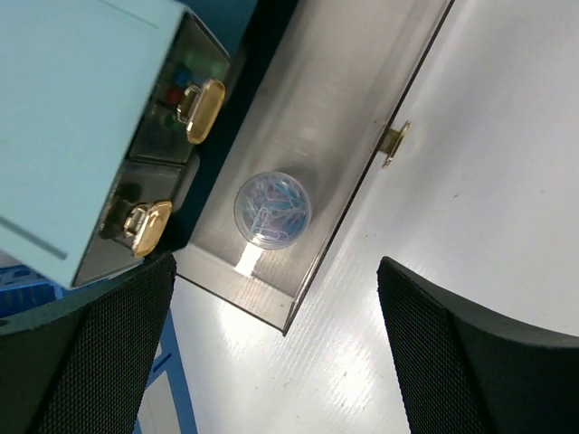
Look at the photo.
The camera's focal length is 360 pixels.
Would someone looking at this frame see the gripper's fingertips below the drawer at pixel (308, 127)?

Yes

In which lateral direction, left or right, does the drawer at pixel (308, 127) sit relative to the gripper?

Right

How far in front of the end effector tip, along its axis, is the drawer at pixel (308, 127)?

18.3 cm

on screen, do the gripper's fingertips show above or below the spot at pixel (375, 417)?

Above

